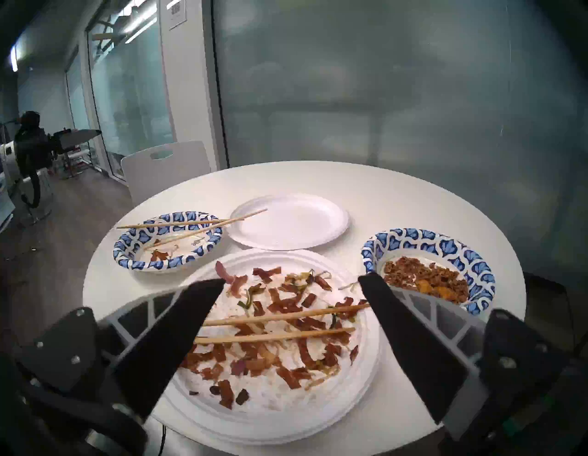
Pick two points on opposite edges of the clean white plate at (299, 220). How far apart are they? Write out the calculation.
True size ≈ 24.1 cm
Edge pixels: (228, 225), (348, 218)
Size in pixels = √((348 - 228)² + (225 - 218)²) = 120 px
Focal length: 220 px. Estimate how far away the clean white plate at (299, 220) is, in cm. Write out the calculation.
Depth = focal length · true size / size in pixels = 220 · 24.1 / 120 = 44.2 cm
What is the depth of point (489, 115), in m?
0.586
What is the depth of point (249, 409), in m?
0.177
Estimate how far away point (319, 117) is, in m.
0.951
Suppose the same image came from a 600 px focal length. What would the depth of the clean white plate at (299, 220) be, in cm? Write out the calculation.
Depth = focal length · true size / size in pixels = 600 · 24.1 / 120 = 120.5 cm
